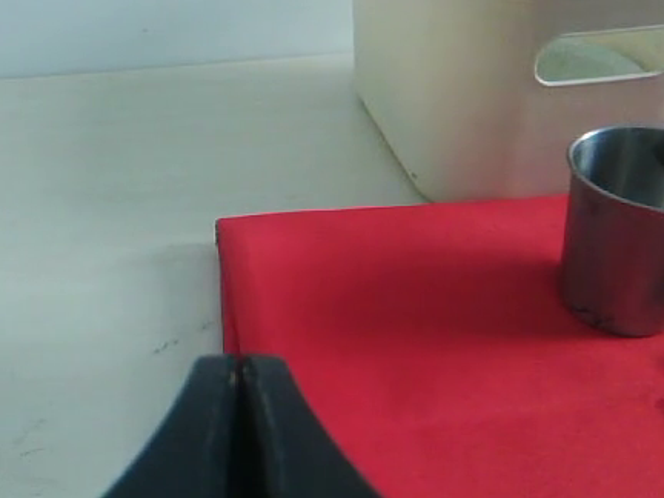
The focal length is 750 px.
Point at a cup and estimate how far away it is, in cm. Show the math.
Pixel: (644, 234)
Edge pixels: (640, 335), (652, 128)
Size in pixels = √((652 − 640)² + (335 − 128)²) = 207 px
Physical size ≈ 10.2 cm
Distance = focal length × physical size ÷ size in pixels = 750 × 10.2 ÷ 207 = 37.0 cm
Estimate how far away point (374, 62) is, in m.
0.556
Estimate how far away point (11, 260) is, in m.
0.457
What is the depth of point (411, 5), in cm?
45.8
